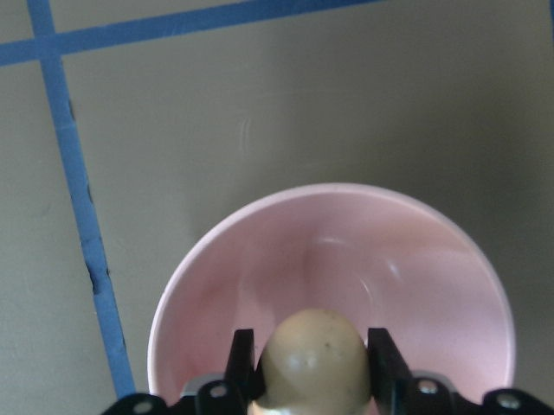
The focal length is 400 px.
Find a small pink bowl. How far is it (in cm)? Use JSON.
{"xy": [366, 252], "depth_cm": 18.4}
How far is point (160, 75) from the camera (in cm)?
18.5
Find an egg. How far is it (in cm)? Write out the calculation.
Location: (314, 363)
Endpoints: (260, 361), (368, 361)
Apparent span = 368 - 260 = 108 px
True span: about 3.9 cm
Distance from the camera = focal length * true span / apparent span = 400 * 3.9 / 108 = 14.4 cm
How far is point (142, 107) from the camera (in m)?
0.186
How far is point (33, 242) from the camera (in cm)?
19.1
